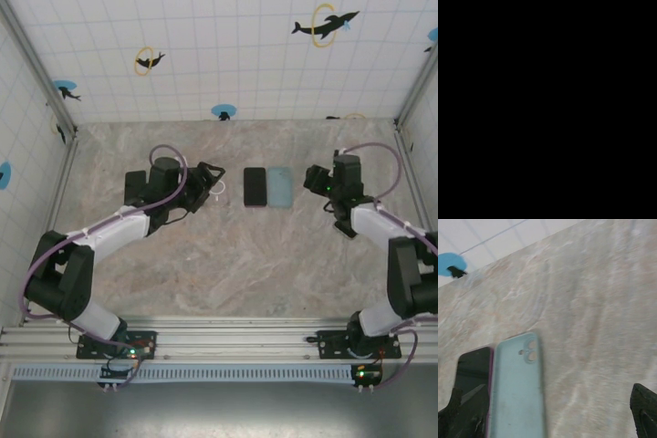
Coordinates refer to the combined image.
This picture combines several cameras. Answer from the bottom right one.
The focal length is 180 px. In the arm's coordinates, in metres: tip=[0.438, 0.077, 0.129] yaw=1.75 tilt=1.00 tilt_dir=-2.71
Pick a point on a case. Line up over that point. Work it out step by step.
Case: at (519, 392)
Spot straight below the gripper: (600, 409)
Gap right in the picture ≈ -0.105 m
Gap up in the picture ≈ 0.023 m
Picture right, in the arm's axes = (cos(yaw), sin(yaw)) = (cos(1.75), sin(1.75)) = (-0.178, 0.984)
Picture up, in the arm's axes = (-sin(yaw), cos(yaw)) = (-0.984, -0.178)
Move = gap right × picture right + gap up × picture up = -0.105 × (-0.178, 0.984) + 0.023 × (-0.984, -0.178) = (-0.004, -0.107) m
Goal = tip + move = (0.438, 0.077) + (-0.004, -0.107) = (0.434, -0.030) m
Length of the move = √((-0.004)² + (-0.107)²) = 0.107 m
Lined up before the move (within 0.02 m)? 0.107 ≥ 0.02, so no
